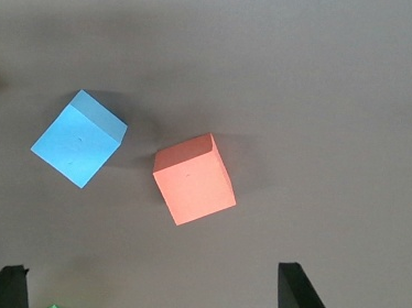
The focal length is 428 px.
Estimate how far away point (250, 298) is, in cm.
51.1
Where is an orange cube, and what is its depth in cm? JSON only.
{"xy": [194, 178], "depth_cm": 40.5}
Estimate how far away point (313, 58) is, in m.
0.428
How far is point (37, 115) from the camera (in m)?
0.446
